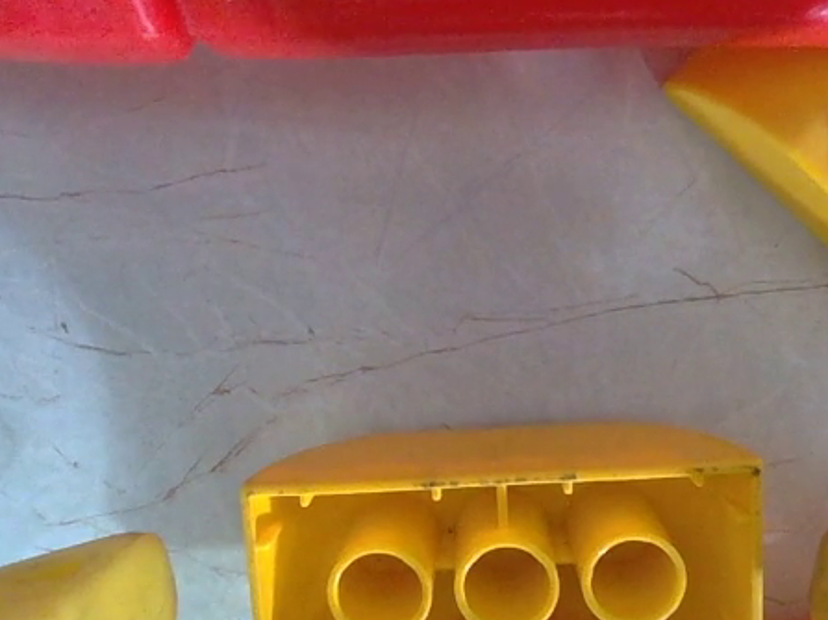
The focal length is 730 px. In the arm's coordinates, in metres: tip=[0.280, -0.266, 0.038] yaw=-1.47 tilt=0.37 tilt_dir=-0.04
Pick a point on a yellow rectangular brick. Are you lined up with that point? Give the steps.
Yellow rectangular brick: pixel (504, 595)
Where the gripper would land: (489, 573)
Error right in the picture ≈ 0.003 m
Error up in the picture ≈ -0.003 m
Picture right, in the arm's axes = (cos(yaw), sin(yaw)) = (cos(-1.47), sin(-1.47)) = (0.101, -0.995)
Picture up, in the arm's axes = (-sin(yaw), cos(yaw)) = (0.995, 0.101)
Move = error right · picture right + error up · picture up = 0.003 · (0.101, -0.995) + (-0.003) · (0.995, 0.101) = (-0.003, -0.003) m
Target = tip + move = (0.280, -0.266) + (-0.003, -0.003) = (0.277, -0.269) m
Distance to move = √((-0.003)² + (-0.003)²) = 0.004 m
Lined up (within 0.02 m)? 0.004 < 0.02, so yes
